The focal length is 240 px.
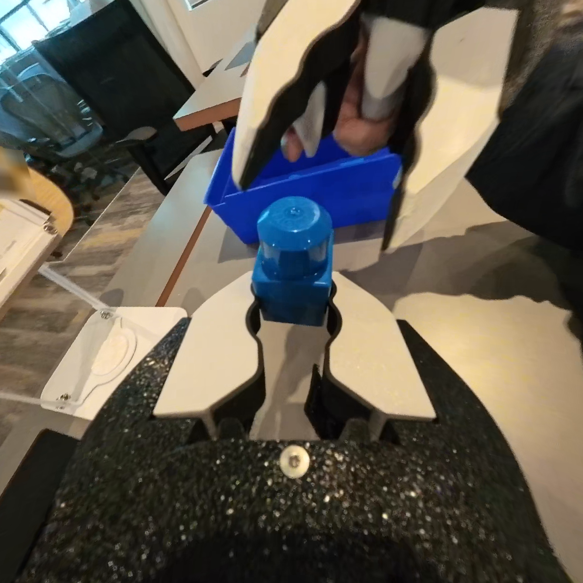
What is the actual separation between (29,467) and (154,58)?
151.4 cm

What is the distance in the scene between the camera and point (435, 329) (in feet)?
0.840

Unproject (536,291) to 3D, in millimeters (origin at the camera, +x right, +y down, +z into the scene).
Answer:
(246, 0, 246)

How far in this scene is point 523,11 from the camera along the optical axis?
86 mm

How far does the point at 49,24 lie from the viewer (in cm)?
330.4

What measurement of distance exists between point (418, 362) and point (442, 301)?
231 millimetres

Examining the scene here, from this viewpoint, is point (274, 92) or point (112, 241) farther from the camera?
point (112, 241)

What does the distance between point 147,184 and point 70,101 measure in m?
1.212

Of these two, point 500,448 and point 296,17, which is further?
point 296,17

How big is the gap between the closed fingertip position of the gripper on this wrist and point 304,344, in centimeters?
16.6

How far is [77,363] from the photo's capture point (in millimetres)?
386

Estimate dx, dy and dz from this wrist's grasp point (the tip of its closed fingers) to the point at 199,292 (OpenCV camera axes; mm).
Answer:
(-149, 11, 251)

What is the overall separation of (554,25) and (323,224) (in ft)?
0.341

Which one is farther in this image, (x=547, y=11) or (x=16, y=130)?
(x=16, y=130)

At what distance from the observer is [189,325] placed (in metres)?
0.089

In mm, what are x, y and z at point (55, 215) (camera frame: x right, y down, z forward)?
(-301, -97, 312)

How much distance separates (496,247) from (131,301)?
1.803ft

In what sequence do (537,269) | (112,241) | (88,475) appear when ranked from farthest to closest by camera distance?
(112,241) > (537,269) > (88,475)

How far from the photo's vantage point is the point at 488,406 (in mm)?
210

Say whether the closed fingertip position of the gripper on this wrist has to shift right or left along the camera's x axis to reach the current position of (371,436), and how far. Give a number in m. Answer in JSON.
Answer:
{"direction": "right", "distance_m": 0.019}

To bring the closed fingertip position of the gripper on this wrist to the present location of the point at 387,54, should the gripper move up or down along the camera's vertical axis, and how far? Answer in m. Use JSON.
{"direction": "up", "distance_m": 0.103}

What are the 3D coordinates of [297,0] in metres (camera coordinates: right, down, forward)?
(0.002, -0.113, 0.095)

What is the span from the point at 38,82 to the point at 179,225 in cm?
345.3

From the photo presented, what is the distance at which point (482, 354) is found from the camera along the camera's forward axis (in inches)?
9.11

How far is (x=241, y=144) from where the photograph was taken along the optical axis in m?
0.095

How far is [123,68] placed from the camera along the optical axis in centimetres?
102.8

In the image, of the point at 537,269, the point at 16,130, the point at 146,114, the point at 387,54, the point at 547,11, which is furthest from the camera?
the point at 16,130
